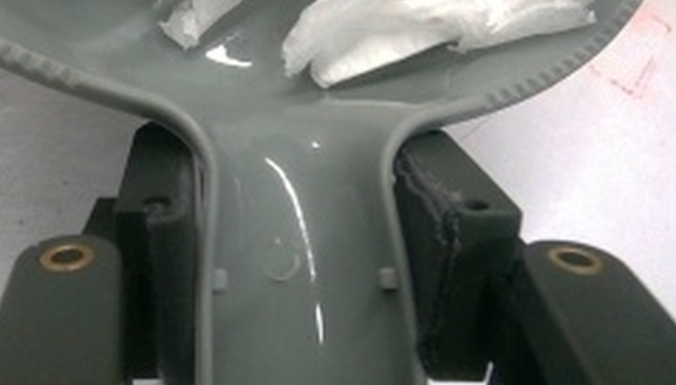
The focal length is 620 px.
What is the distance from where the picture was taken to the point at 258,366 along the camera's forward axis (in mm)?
77

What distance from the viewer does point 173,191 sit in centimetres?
7.8

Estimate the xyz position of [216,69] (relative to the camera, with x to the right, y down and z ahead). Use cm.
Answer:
(-2.1, -2.2, 10.7)

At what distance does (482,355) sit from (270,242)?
0.105ft

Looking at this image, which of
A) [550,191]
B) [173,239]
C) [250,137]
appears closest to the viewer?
[173,239]

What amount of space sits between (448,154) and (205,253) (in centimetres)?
3.9

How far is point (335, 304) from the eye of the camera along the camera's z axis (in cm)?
8.3

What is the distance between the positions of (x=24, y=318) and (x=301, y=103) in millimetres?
59

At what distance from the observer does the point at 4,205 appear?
141 millimetres

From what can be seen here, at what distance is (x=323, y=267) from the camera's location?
86 mm

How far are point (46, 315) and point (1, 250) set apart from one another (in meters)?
0.09

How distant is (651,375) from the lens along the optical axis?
2.42 inches

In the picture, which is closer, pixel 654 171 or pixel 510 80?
pixel 510 80

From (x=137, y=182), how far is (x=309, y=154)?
2.7cm

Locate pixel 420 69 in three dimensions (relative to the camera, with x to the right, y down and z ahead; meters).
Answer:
(0.013, -0.021, 0.108)

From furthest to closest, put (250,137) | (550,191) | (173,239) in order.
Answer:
(550,191) → (250,137) → (173,239)

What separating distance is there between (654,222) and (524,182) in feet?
0.14

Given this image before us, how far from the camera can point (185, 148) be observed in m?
0.09

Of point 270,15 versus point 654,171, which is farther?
point 654,171

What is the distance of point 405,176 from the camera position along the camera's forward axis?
0.295 ft

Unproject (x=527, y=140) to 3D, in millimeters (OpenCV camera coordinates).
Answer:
(57, -16, 201)

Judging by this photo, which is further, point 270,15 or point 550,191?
point 550,191

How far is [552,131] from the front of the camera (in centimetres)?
20.6
